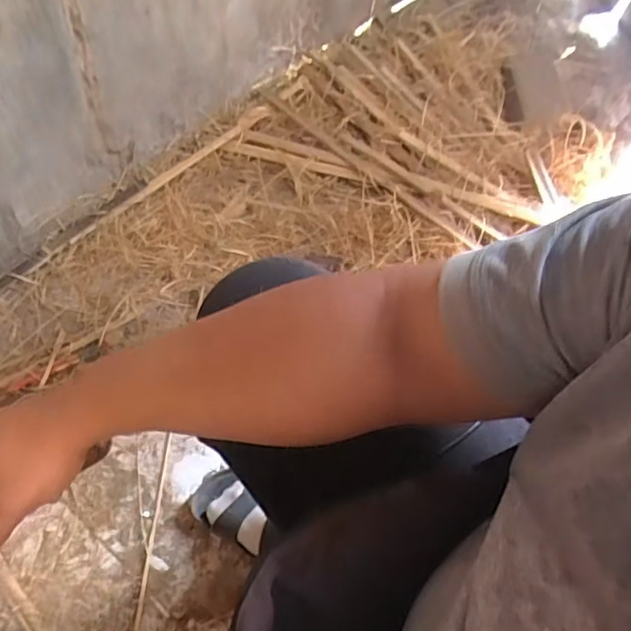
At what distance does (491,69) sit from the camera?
127.2cm

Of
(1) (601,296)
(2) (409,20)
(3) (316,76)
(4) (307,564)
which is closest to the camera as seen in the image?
(1) (601,296)

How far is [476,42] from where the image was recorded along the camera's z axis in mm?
1287

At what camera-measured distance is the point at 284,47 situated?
3.826 feet

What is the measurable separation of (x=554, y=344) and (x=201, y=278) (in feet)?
2.338

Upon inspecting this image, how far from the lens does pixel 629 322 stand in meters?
0.253

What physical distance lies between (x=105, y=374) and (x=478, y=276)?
0.231m

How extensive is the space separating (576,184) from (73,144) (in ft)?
2.937

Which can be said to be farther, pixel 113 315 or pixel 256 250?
pixel 256 250

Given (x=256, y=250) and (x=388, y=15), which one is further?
(x=388, y=15)

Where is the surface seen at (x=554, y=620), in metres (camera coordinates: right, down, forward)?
(0.108, 0.139, 0.265)

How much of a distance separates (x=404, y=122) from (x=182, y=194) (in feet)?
1.440

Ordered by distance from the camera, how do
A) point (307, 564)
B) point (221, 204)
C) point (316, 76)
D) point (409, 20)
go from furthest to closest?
1. point (409, 20)
2. point (316, 76)
3. point (221, 204)
4. point (307, 564)

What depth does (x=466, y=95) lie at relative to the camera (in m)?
1.204

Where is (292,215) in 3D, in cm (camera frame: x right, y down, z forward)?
(-4.1, -16.8, 97.9)

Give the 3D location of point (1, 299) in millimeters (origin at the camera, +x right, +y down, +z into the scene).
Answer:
(-498, -26, 884)

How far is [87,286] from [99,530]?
37.9 cm

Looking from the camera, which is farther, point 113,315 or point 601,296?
point 113,315

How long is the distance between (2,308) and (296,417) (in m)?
0.705

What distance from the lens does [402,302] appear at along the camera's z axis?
0.352 metres

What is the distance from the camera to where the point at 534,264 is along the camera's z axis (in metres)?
0.297

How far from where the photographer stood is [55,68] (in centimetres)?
79.4

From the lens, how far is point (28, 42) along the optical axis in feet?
2.435
